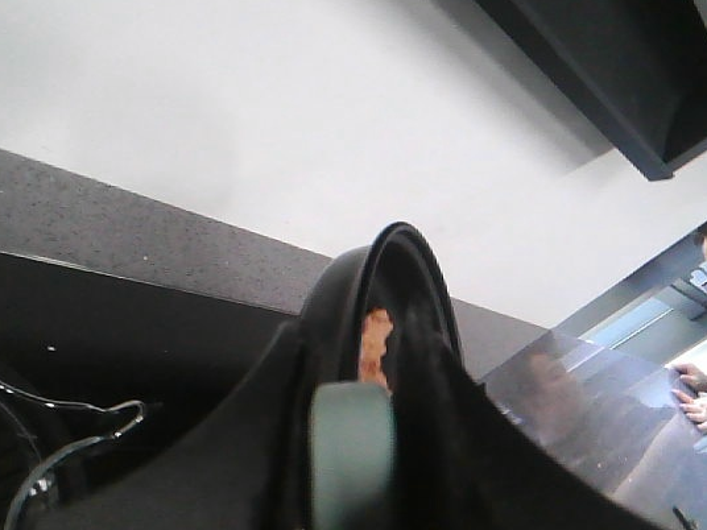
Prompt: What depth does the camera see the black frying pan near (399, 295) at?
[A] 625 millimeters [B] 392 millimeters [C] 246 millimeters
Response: C

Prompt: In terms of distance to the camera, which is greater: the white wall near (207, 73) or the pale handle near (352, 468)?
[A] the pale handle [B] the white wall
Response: B

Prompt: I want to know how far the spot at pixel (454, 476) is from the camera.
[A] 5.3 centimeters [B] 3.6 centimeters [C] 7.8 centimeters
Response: C

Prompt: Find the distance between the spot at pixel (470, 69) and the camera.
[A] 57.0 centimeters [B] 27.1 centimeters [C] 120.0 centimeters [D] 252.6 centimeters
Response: A

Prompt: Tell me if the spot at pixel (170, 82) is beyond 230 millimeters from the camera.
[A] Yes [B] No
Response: A

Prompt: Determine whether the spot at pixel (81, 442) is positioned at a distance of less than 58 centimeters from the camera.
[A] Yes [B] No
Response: A

